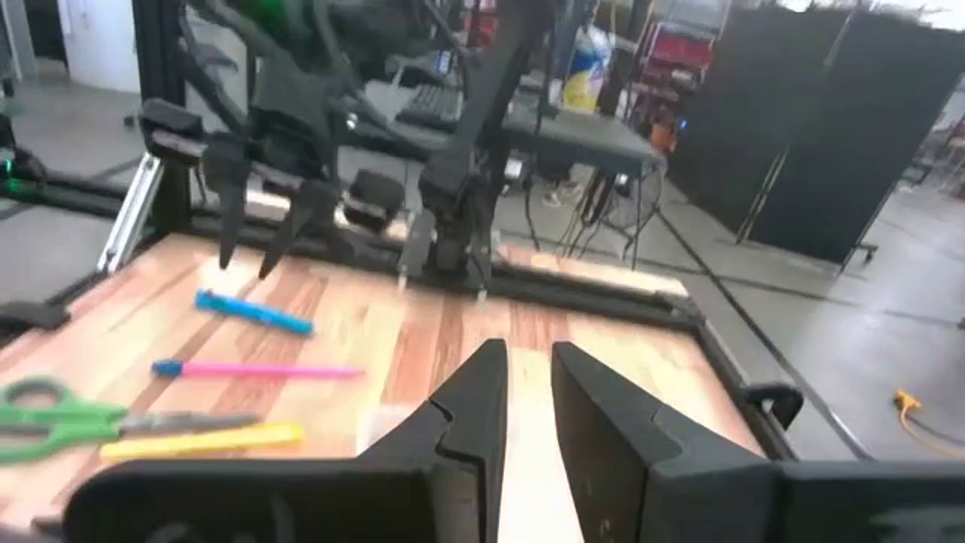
Can you tell me the distance from the gripper's fingers to the yellow highlighter at <282, 432>? Answer in metres. Digits only.
0.356
